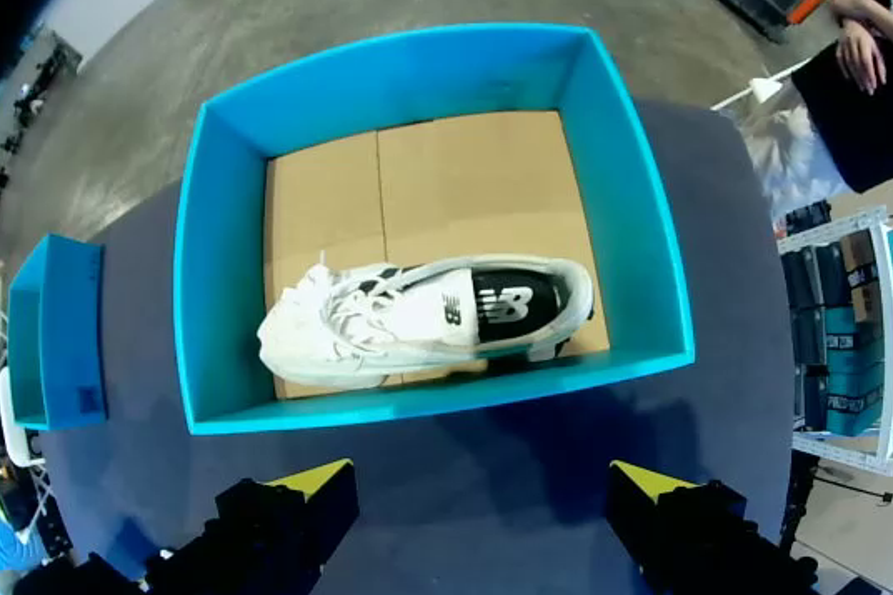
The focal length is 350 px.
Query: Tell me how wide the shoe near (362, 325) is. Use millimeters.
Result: Approximately 72 mm.
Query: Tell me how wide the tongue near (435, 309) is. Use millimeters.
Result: Approximately 42 mm.
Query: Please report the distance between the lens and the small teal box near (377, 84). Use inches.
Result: It's roughly 10.2 in from the lens.
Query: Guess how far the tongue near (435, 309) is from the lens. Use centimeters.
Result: Estimated at 23.9 cm.
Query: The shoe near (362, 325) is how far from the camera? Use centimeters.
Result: It's 24.6 cm away.
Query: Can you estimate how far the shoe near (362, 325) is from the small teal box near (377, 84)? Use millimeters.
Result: Around 234 mm, point to point.
